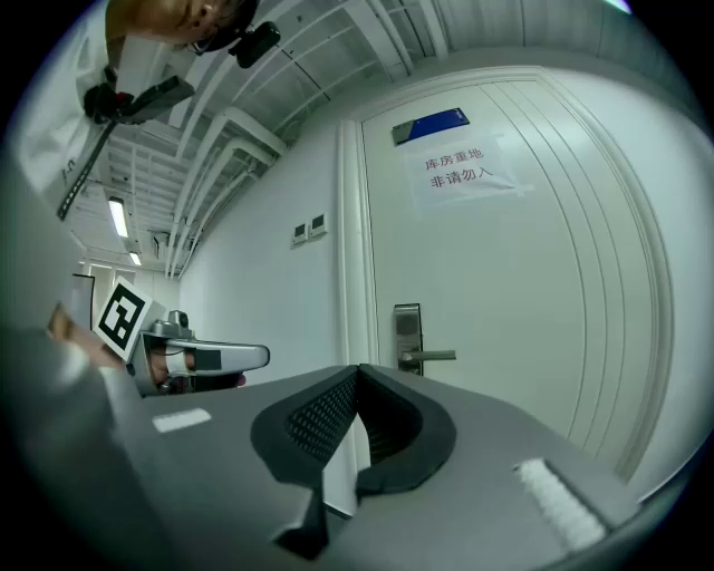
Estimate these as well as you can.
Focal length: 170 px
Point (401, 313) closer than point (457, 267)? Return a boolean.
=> false
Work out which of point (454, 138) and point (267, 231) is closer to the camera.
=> point (454, 138)
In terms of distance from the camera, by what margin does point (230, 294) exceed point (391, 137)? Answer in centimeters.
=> 55
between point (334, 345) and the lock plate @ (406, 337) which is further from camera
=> point (334, 345)
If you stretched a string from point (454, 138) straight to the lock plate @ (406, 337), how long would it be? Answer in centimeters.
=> 64
